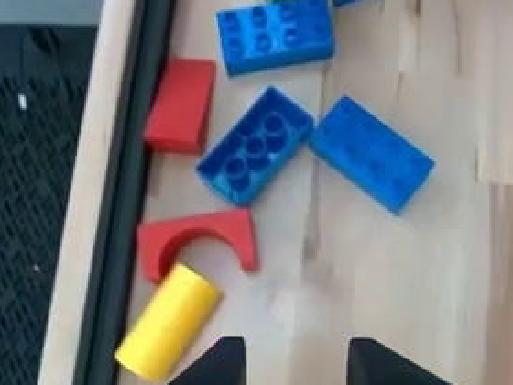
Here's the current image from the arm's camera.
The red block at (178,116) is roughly 31 millimeters across.
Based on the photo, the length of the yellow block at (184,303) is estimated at 60 millimeters.
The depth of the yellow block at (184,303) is 310 millimeters.
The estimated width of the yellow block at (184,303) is 29 millimeters.
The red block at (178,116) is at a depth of 333 millimeters.
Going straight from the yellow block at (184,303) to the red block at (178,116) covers 106 millimeters.
